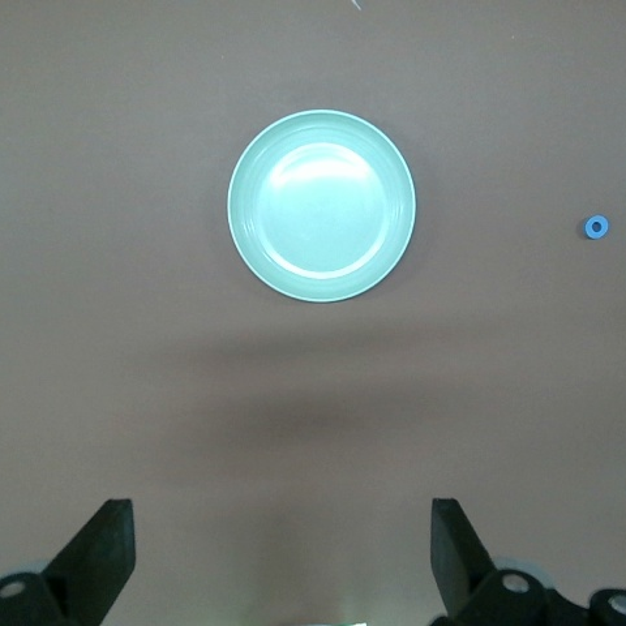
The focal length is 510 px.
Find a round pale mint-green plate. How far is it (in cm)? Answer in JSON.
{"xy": [321, 198], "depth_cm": 55.0}
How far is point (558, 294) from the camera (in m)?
0.57
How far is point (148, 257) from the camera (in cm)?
57.0
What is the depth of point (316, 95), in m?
0.54
